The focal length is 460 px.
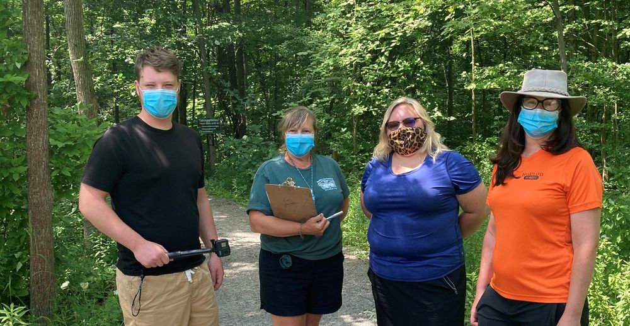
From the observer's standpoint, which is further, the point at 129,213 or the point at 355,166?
the point at 355,166

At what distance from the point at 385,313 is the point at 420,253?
475 millimetres

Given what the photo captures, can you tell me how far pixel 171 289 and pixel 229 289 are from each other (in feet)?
11.8

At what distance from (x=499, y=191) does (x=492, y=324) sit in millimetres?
672

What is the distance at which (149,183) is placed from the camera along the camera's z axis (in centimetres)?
236

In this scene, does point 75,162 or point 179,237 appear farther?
point 75,162

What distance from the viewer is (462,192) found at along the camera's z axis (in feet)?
8.64

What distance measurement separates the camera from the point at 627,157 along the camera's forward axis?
8.95 m

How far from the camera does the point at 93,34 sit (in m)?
15.9

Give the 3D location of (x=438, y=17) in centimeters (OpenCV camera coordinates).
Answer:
(324, -382, 1224)

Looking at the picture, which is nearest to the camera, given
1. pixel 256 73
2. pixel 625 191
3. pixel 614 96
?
pixel 625 191

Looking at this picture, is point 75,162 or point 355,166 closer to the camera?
point 75,162

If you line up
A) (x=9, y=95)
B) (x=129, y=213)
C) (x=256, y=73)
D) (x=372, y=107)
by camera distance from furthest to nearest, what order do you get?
(x=256, y=73), (x=372, y=107), (x=9, y=95), (x=129, y=213)

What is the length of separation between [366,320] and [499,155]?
9.63 ft

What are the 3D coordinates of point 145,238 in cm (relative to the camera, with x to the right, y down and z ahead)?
(-87, 38, 237)

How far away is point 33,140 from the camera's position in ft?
13.0

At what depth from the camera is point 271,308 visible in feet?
9.87

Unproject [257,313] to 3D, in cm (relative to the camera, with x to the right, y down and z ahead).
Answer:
(-64, 167, 515)

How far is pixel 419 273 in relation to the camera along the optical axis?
262cm

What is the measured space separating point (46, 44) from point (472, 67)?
53.6 feet

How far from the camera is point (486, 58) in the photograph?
1519 cm

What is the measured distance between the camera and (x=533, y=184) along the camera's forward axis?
7.28 ft

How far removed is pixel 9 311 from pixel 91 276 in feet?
3.82
